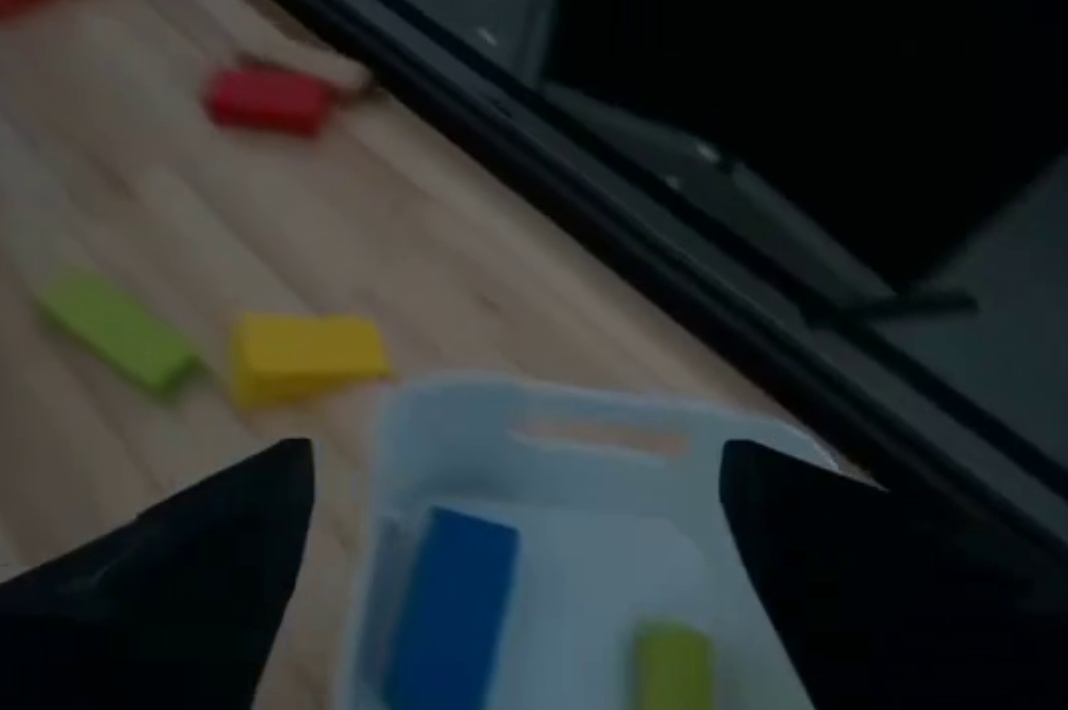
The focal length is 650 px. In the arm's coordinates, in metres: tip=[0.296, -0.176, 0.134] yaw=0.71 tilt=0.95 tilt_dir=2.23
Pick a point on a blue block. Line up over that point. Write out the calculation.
Blue block: at (448, 583)
Going straight down, the gripper lands at: (466, 613)
Error right in the image ≈ -0.006 m
Error up in the image ≈ 0.009 m
Image right, in the arm's axes = (cos(yaw), sin(yaw)) = (cos(0.71), sin(0.71)) = (0.758, 0.652)
Image up, in the arm's axes = (-sin(yaw), cos(yaw)) = (-0.652, 0.758)
Move = error right × image right + error up × image up = -0.006 × (0.758, 0.652) + 0.009 × (-0.652, 0.758) = (-0.010, 0.003) m
Goal = tip + move = (0.296, -0.176) + (-0.010, 0.003) = (0.286, -0.173) m
Distance to move = √((-0.010)² + 0.003²) = 0.010 m
Lined up before moving (within 0.02 m)? 0.010 < 0.02, so yes
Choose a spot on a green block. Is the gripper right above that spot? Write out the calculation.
Green block: at (671, 667)
Going straight down, the gripper lands at: (466, 613)
Error right in the image ≈ 0.070 m
Error up in the image ≈ -0.012 m
Image right, in the arm's axes = (cos(yaw), sin(yaw)) = (cos(0.71), sin(0.71)) = (0.758, 0.652)
Image up, in the arm's axes = (-sin(yaw), cos(yaw)) = (-0.652, 0.758)
Move = error right × image right + error up × image up = 0.070 × (0.758, 0.652) + (-0.012) × (-0.652, 0.758) = (0.061, 0.037) m
Goal = tip + move = (0.296, -0.176) + (0.061, 0.037) = (0.357, -0.139) m
Distance to move = √(0.061² + 0.037²) = 0.071 m
Lined up (within 0.02 m)? 0.071 ≥ 0.02, so no
